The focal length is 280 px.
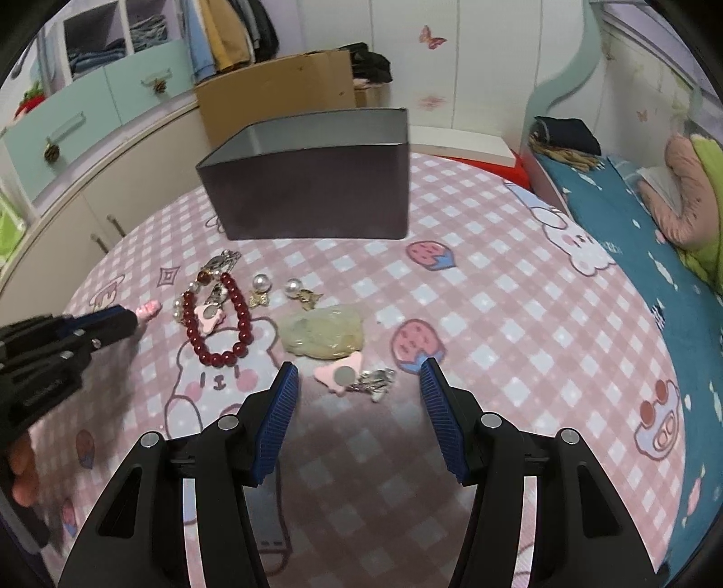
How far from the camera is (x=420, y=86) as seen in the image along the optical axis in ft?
3.466

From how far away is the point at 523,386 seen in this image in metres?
0.115

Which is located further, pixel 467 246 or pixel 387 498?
pixel 467 246

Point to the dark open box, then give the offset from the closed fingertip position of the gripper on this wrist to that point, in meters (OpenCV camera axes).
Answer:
[316, 190], offset (-0.026, -0.105, 0.034)

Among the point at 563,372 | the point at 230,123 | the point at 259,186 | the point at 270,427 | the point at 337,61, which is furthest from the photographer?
the point at 230,123

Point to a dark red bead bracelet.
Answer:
(222, 324)

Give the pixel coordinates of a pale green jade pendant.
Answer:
[323,337]

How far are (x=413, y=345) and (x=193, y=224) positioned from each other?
23.3 cm

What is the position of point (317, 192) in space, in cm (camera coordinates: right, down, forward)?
(-2.4, -6.8, 16.4)

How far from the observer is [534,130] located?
94.6 cm

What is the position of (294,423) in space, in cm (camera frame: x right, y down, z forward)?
(-2.8, 5.6, 11.8)

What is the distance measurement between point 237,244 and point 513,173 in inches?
46.86

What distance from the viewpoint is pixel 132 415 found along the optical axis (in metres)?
0.119

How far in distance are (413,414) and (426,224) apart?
13.5cm

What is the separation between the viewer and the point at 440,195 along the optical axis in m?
0.217

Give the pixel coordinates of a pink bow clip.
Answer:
(341, 376)

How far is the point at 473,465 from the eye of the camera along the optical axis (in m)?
0.061

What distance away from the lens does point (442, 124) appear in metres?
1.193

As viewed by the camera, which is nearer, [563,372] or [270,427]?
[270,427]

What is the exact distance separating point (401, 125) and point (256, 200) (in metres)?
0.132

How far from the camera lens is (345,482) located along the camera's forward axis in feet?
0.326
